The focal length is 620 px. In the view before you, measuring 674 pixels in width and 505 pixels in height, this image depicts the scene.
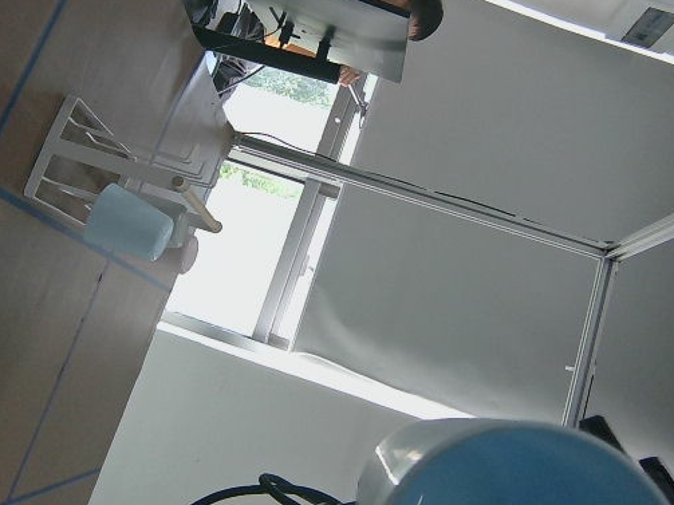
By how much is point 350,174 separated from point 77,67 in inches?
30.82

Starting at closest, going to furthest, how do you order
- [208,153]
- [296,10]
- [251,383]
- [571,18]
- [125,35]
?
[125,35], [296,10], [208,153], [251,383], [571,18]

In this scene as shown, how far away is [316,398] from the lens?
97.43 inches

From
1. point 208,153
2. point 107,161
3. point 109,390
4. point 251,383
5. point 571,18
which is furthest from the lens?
point 571,18

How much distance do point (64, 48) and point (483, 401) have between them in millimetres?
2202

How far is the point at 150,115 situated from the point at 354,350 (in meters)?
1.743

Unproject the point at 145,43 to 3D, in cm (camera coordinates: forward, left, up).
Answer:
(88.2, 27.6, 30.1)

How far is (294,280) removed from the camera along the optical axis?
9.144 feet

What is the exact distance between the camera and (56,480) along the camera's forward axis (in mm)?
1090

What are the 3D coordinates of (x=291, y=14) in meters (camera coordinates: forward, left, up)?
(1.141, 0.084, 0.443)

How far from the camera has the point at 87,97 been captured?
2.556 feet

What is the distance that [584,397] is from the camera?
133.4 cm

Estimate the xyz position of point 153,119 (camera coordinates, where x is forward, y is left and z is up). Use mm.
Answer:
(996, 297, 215)

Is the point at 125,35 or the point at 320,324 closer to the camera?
the point at 125,35

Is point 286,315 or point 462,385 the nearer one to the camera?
point 462,385

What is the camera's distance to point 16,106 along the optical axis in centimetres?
64.4

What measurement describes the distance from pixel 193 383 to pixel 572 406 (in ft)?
5.223

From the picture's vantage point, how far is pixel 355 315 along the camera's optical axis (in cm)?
258.9

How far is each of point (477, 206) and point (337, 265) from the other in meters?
1.260

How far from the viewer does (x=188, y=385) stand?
249.8cm

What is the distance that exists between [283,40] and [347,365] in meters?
1.579

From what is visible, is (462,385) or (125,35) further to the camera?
(462,385)

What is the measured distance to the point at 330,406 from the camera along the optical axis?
2469mm
